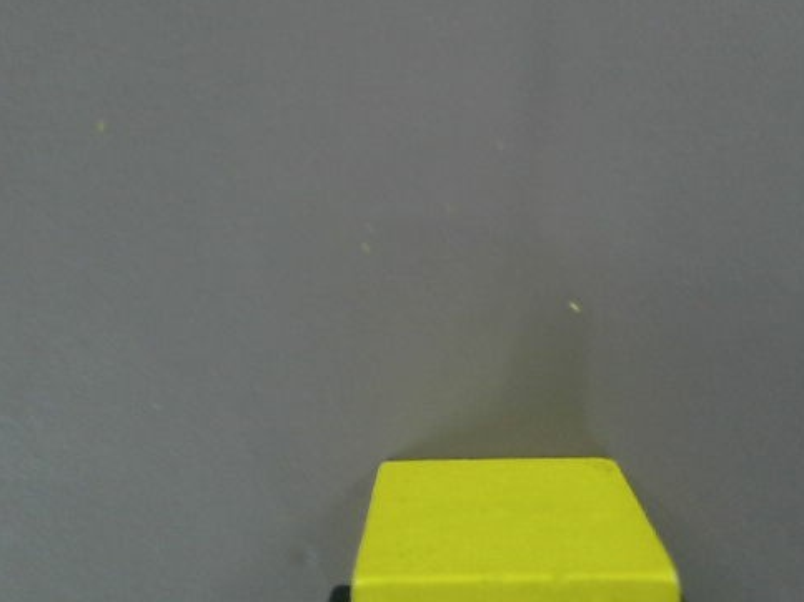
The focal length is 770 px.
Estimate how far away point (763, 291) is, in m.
0.17
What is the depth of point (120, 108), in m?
0.17
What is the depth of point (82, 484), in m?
0.17
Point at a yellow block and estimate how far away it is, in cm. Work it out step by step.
Location: (513, 527)
Endpoints: (365, 530), (653, 530)
Size in pixels = 653 − 365 = 288 px
Real size ≈ 5.0 cm
Depth = focal length × real size ÷ size in pixels = 770 × 5.0 ÷ 288 = 13.4 cm
